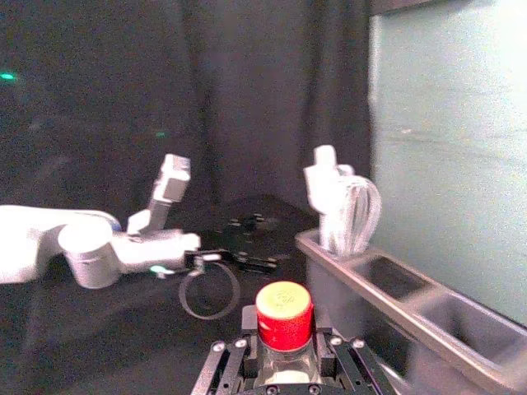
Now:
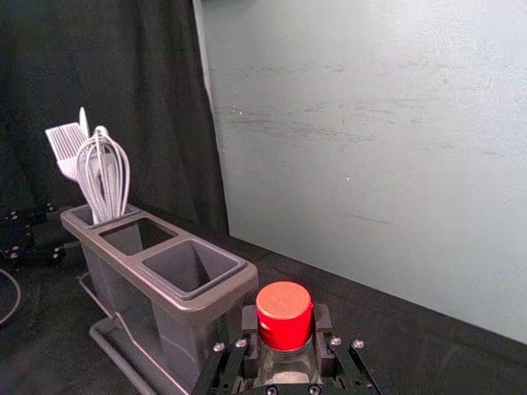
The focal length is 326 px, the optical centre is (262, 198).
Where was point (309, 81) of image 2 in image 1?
[503, 106]
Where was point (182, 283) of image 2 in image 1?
hidden
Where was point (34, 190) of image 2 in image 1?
[213, 188]
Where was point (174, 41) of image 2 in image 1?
[347, 57]
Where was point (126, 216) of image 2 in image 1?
[364, 251]
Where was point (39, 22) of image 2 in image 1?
[239, 46]
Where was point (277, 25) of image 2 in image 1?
[472, 43]
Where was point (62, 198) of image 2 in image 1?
[232, 197]
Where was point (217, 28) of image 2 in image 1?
[394, 45]
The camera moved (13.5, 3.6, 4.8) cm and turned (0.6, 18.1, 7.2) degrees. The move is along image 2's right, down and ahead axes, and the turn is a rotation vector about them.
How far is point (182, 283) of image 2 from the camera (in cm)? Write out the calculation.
Match in image 1: hidden, so can't triangulate
Depth ≈ 25.9 cm
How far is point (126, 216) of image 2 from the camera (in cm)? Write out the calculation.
Match in image 1: (364, 251)
Lens distortion: small
With the camera's turn undone = (364, 251) rotated by (-0.6, -18.1, -7.2) degrees = (264, 246)
Shift in x = 264 − 126 = 138 px
Pixels from centre = 264 − 262 = 2 px
Depth = (focal length × move right − pixels from centre × move ahead) ÷ shift = (326 × 13.5 − 2 × 4.8) ÷ 138 = (4401 − 9.6) ÷ 138 = 4391.4 ÷ 138 = 31.8 cm
